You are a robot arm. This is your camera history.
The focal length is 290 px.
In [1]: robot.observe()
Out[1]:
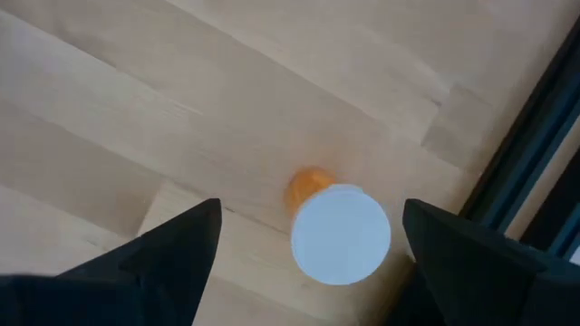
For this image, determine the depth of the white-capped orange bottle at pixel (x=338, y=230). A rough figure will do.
around 5 in

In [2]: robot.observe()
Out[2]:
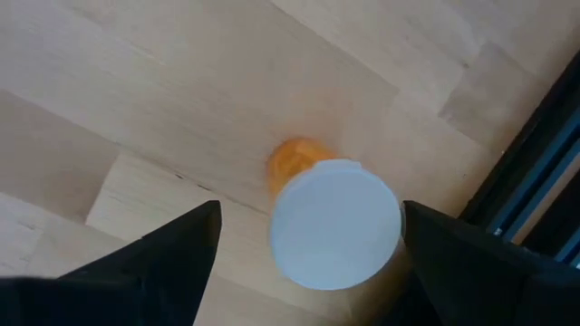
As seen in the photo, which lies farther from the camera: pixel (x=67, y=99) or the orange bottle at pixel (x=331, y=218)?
pixel (x=67, y=99)

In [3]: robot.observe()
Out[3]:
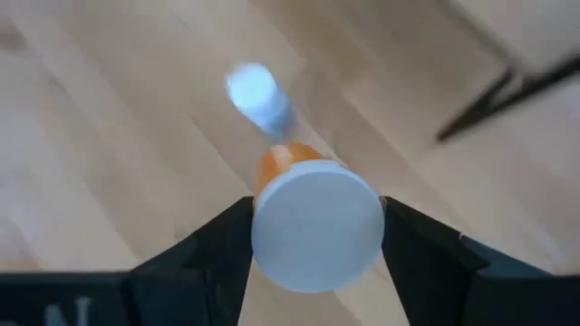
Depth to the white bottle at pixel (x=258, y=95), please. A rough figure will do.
around 9 in

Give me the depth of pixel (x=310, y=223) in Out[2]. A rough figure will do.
around 4 in

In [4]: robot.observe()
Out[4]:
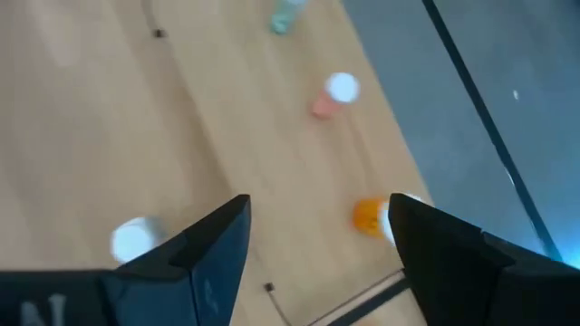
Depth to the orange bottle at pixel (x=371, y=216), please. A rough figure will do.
around 10 in

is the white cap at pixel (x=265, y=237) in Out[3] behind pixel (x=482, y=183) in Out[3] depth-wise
no

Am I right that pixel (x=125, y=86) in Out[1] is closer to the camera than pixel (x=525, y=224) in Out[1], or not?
yes

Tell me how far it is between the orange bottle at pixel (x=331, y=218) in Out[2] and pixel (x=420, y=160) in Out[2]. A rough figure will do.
around 4 in

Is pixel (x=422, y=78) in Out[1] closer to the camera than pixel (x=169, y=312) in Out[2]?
no

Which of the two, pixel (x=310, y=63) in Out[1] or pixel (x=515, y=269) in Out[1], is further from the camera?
pixel (x=310, y=63) in Out[1]

